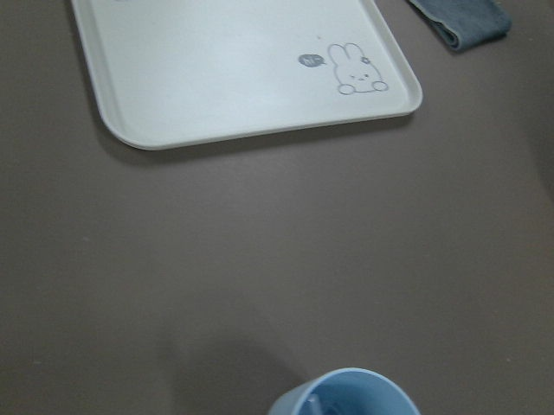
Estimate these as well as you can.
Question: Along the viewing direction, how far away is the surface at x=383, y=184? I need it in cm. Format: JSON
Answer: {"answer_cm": 36.2}

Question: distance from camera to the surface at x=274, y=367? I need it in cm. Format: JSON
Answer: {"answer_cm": 27.2}

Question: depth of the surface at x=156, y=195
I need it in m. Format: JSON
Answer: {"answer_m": 0.296}

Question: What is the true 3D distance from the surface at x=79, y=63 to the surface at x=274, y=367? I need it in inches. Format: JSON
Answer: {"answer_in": 10.9}

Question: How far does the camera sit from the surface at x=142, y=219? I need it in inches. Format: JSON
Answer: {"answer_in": 11.3}

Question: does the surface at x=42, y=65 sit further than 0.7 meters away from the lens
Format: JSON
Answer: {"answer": false}

